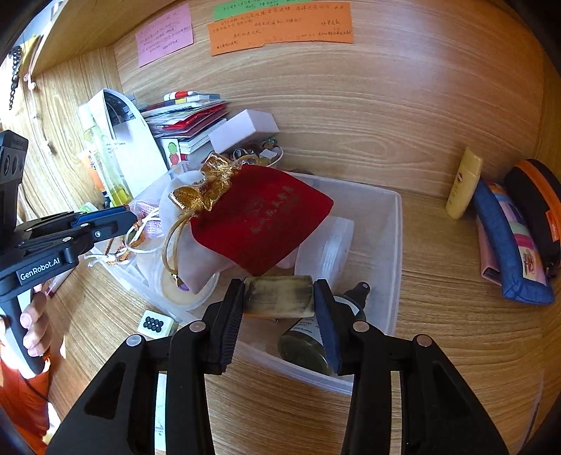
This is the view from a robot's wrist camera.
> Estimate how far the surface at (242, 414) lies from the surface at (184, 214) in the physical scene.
It's about 0.148 metres.
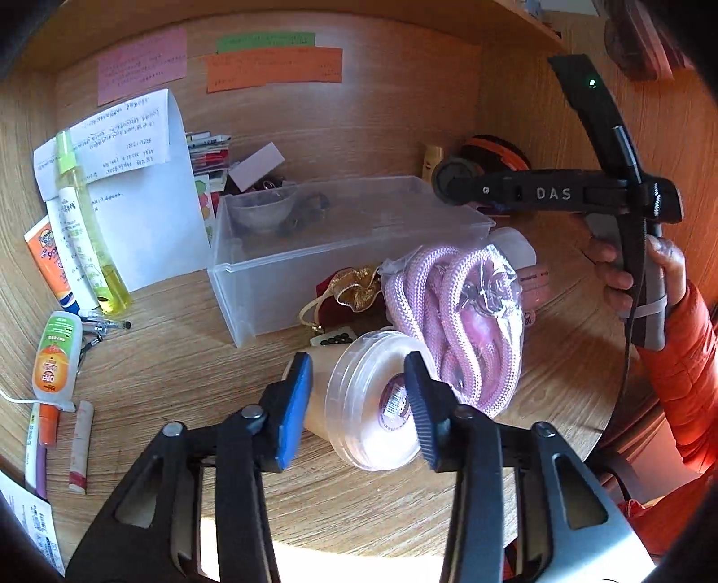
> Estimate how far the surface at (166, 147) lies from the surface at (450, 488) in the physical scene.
It's about 0.324 metres.
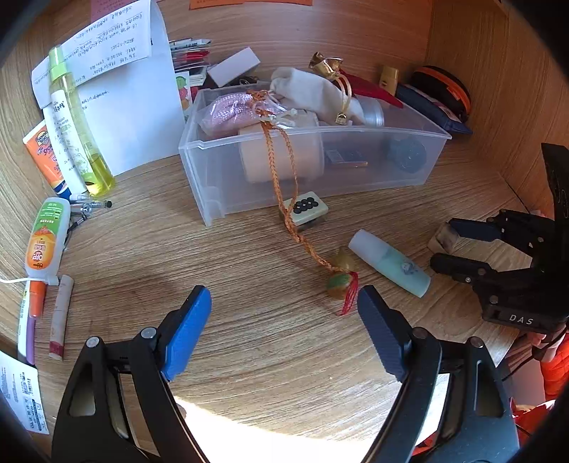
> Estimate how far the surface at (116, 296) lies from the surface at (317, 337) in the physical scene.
It's about 0.158 metres.
